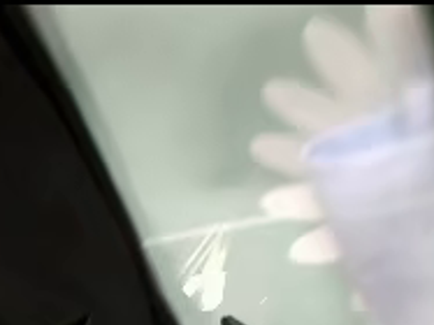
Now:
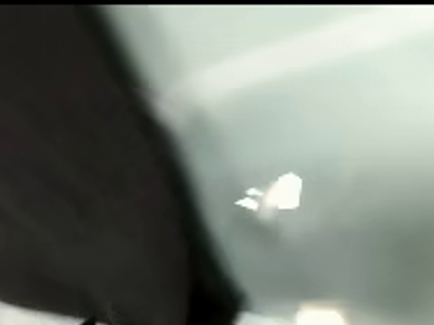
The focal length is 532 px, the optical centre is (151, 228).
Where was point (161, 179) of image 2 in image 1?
[143, 266]
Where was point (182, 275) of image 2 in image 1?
out of view
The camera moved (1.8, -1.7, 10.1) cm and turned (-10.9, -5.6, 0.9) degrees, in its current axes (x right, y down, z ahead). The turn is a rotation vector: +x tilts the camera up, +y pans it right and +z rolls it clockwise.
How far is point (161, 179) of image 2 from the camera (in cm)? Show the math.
Match in image 1: (143, 266)
Lens distortion: small
With the camera's turn undone = (143, 266) rotated by (10.9, 5.6, -0.9) degrees = (195, 164)
Shift in x = 195 - 161 = 34 px
Pixels from centre = 195 - 151 = 44 px
Depth = (focal length * move right - pixels from centre * move ahead) / shift = (532 * 1.8 - 44 * 10.1) / 34 = (957.6 - 444.4) / 34 = 513.2 / 34 = 15.1 cm
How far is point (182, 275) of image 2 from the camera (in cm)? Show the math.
Match in image 1: out of view, so can't triangulate
Estimated depth: about 16.6 cm
